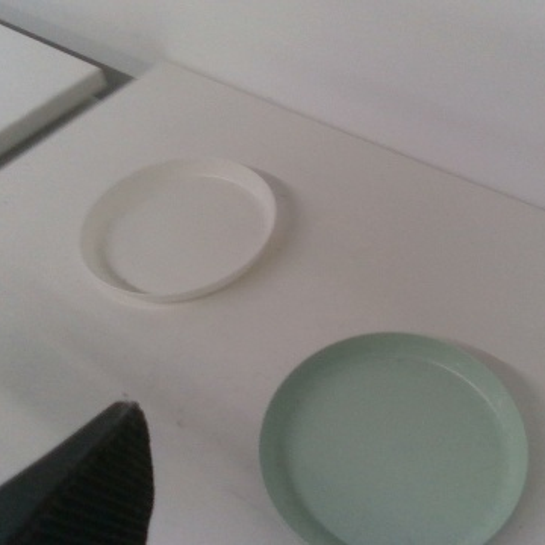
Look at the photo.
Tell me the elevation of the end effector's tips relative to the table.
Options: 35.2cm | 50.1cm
35.2cm
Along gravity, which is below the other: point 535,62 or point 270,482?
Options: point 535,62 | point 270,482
point 270,482
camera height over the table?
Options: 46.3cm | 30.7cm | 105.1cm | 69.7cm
46.3cm
